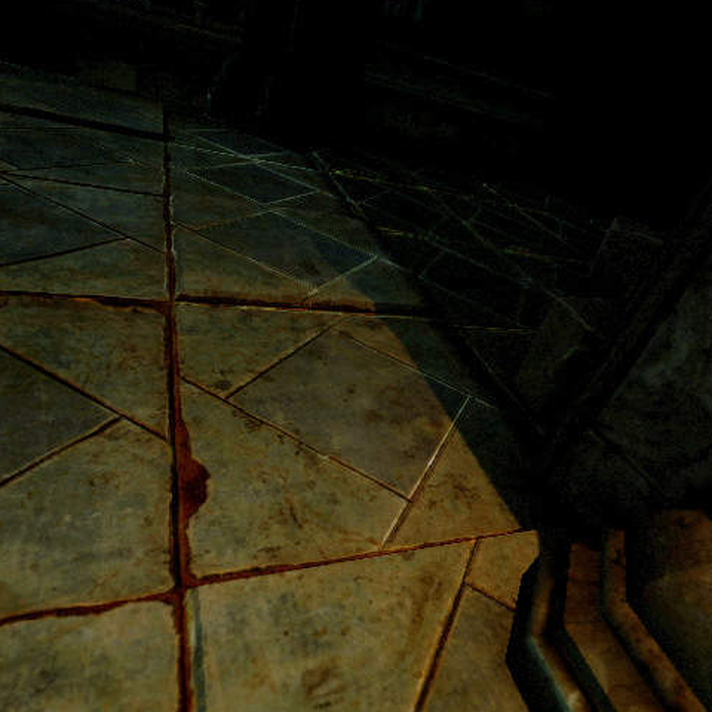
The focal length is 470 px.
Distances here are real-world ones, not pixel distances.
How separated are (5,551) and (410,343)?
1188 millimetres

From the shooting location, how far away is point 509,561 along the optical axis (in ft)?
3.10

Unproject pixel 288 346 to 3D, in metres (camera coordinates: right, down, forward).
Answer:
(-0.20, -0.03, 1.43)

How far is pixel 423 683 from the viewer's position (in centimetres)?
72

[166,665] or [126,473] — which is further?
[126,473]

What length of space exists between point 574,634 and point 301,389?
82 cm

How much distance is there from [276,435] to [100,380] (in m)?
0.45

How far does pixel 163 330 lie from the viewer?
1.39m

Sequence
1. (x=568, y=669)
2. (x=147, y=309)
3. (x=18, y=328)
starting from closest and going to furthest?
1. (x=568, y=669)
2. (x=18, y=328)
3. (x=147, y=309)

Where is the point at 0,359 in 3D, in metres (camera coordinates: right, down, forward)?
(-0.84, 0.01, 1.13)

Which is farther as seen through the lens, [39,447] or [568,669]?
[39,447]

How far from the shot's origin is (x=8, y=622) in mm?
687

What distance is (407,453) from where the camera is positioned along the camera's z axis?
3.87 feet

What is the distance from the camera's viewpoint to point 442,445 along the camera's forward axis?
48.6 inches

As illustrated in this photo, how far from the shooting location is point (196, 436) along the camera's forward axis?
105 centimetres

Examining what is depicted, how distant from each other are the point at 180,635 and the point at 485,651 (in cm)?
49

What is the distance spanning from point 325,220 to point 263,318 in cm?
95

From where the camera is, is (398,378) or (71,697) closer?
(71,697)

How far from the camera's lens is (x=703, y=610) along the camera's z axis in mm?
573

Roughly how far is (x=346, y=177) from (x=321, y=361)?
83.9 inches

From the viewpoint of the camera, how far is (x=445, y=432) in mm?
1283

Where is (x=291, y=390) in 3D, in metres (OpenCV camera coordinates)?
(-0.17, 0.09, 1.26)

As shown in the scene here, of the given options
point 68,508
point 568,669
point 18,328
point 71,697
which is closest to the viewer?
point 71,697
